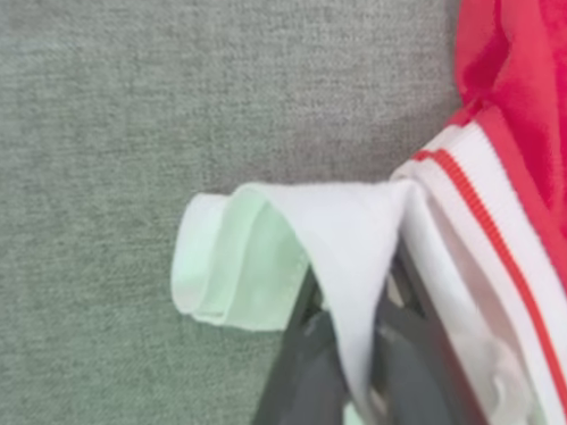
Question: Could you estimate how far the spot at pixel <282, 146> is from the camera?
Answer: 12.1cm

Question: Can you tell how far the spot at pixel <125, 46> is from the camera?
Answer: 11.5cm

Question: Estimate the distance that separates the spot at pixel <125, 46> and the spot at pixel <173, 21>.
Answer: 1.1cm

